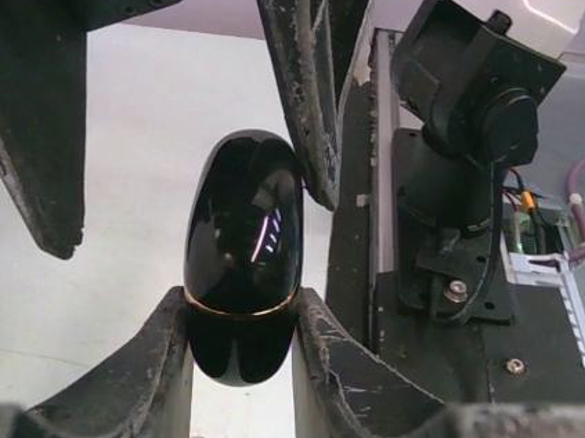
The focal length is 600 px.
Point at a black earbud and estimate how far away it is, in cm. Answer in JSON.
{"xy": [244, 241], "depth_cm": 11.4}
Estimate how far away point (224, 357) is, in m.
0.115
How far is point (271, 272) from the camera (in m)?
0.113
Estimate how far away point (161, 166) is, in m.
0.462
